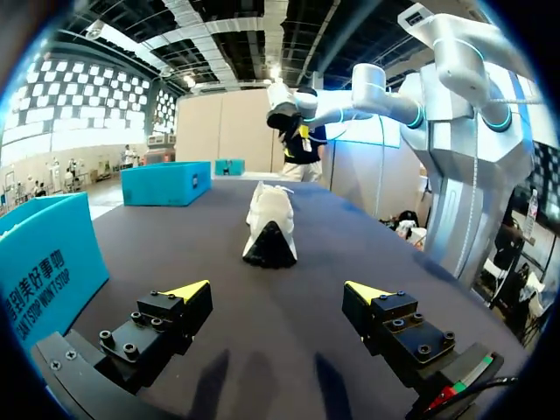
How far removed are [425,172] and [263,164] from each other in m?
2.65

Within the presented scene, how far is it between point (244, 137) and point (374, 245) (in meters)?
2.39

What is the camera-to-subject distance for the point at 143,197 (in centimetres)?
54.8

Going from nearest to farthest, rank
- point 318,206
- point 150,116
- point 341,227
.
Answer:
point 341,227
point 318,206
point 150,116

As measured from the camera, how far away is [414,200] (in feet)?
8.06

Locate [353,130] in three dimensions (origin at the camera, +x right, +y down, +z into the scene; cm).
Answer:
(85.0, -94.0, 181.9)

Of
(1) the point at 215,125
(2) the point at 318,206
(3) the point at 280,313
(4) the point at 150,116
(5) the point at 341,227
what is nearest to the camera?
(3) the point at 280,313

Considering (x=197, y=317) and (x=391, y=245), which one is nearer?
(x=197, y=317)

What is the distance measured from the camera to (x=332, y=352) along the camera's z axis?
0.14 m

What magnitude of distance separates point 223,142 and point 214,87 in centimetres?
464.9

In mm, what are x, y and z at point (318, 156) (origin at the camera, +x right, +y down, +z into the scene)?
(402, -591, 1801)

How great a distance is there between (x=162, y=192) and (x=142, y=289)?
1.488 ft

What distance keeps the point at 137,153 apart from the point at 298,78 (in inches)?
226.95

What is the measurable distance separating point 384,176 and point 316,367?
2.84m

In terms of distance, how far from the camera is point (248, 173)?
209.4cm

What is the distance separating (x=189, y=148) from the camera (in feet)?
8.24

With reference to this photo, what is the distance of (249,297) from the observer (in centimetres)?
22.3

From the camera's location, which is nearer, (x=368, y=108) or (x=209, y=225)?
(x=209, y=225)

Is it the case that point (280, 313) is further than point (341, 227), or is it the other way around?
point (341, 227)

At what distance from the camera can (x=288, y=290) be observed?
0.791ft

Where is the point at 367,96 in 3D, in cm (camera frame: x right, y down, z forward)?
(28.7, -38.1, 46.2)

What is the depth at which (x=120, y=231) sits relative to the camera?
0.34m

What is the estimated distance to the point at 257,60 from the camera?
13.658ft
